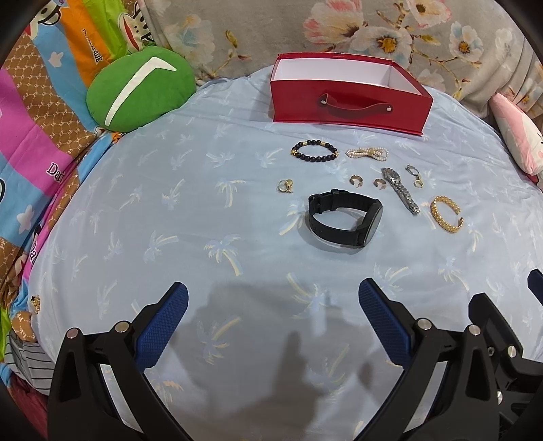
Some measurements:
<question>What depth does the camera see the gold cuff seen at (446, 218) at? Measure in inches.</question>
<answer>8.4 in</answer>
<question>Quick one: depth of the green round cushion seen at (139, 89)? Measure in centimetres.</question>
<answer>42.6 cm</answer>
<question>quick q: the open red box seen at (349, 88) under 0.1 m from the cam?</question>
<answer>no</answer>
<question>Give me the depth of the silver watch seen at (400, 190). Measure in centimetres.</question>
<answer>24.3 cm</answer>
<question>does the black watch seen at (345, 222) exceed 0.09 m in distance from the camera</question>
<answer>yes</answer>
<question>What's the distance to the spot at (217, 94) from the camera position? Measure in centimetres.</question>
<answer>48.5 cm</answer>
